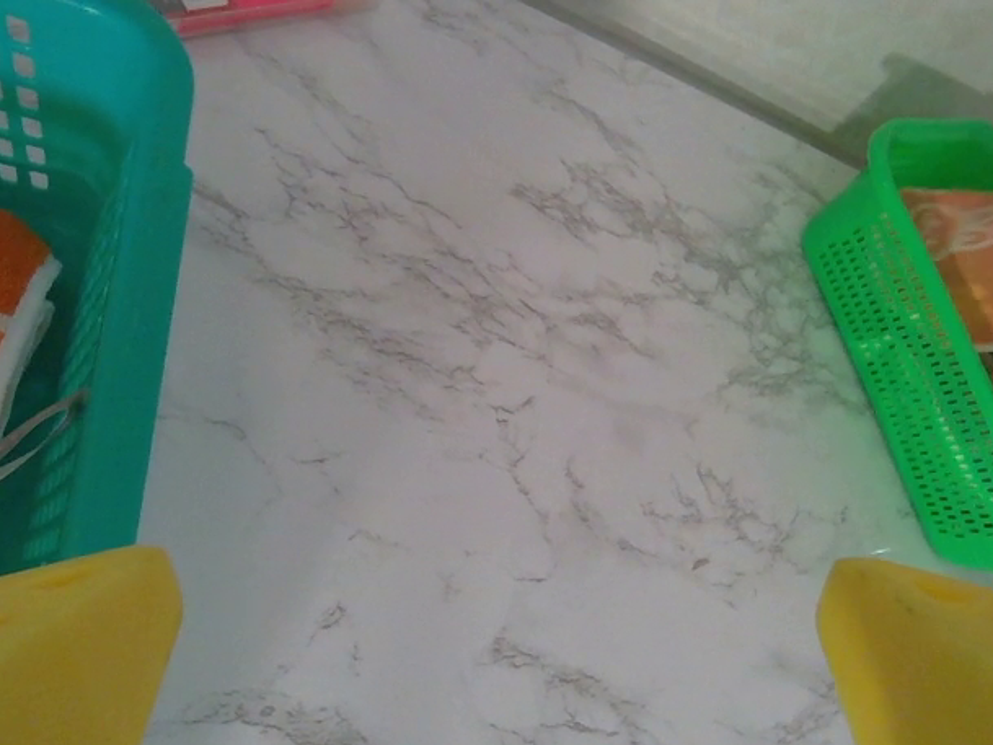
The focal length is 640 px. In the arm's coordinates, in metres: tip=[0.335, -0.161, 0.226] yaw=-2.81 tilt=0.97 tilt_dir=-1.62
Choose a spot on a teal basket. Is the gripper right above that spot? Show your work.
Teal basket: at (83, 82)
Going straight down, the gripper lands at: (260, 608)
Gap right in the image ≈ -0.097 m
Gap up in the image ≈ 0.173 m
Image right, in the arm's axes = (cos(yaw), sin(yaw)) = (cos(-2.81), sin(-2.81)) = (-0.946, -0.326)
Image up, in the arm's axes = (-sin(yaw), cos(yaw)) = (0.326, -0.946)
Move = gap right × image right + gap up × image up = -0.097 × (-0.946, -0.326) + 0.173 × (0.326, -0.946) = (0.148, -0.132) m
Goal = tip + move = (0.335, -0.161) + (0.148, -0.132) = (0.483, -0.293) m
Distance to move = √(0.148² + (-0.132)²) = 0.198 m
Lined up (within 0.02 m)? 0.198 ≥ 0.02, so no
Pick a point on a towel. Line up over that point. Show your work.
Towel: at (15, 268)
Going straight down, the gripper lands at: (260, 608)
Gap right in the image ≈ -0.110 m
Gap up in the image ≈ 0.115 m
Image right, in the arm's axes = (cos(yaw), sin(yaw)) = (cos(-2.81), sin(-2.81)) = (-0.946, -0.326)
Image up, in the arm's axes = (-sin(yaw), cos(yaw)) = (0.326, -0.946)
Move = gap right × image right + gap up × image up = -0.110 × (-0.946, -0.326) + 0.115 × (0.326, -0.946) = (0.142, -0.073) m
Goal = tip + move = (0.335, -0.161) + (0.142, -0.073) = (0.477, -0.234) m
Distance to move = √(0.142² + (-0.073)²) = 0.160 m
Lined up already (within 0.02 m)? 0.160 ≥ 0.02, so no
